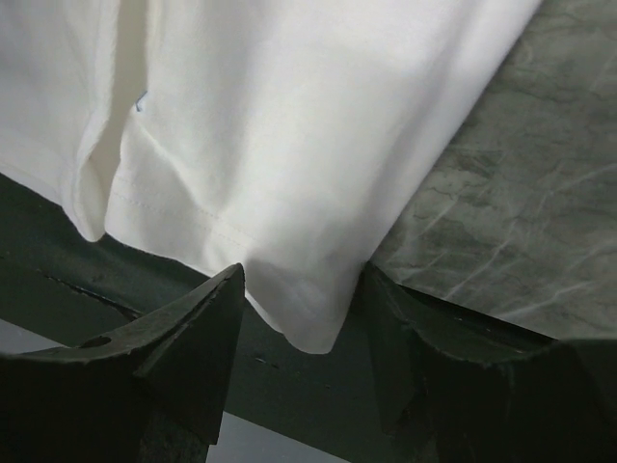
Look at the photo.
From the camera's viewpoint, the farther of the spot at (538, 363) and the spot at (221, 325) is the spot at (221, 325).
The depth of the spot at (340, 174) is 5.0 in.
The spot at (524, 148) has a depth from the camera of 4.4 in.
In camera coordinates, the spot at (67, 104) has a depth of 5.6 in.
